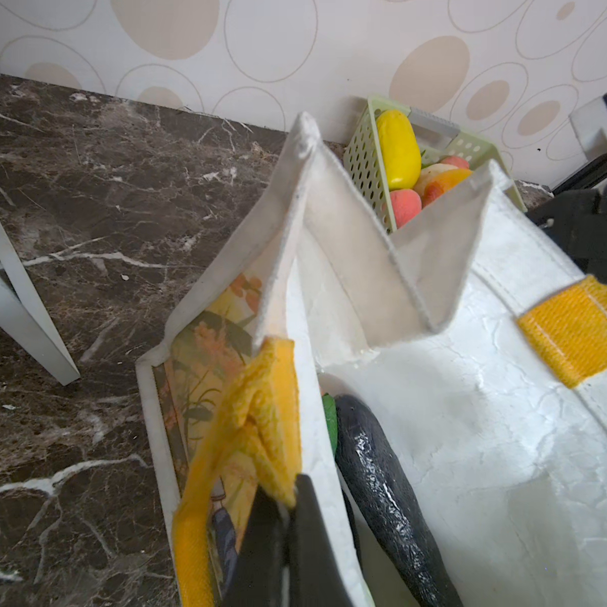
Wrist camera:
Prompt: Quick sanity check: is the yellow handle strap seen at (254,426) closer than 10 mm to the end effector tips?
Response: No

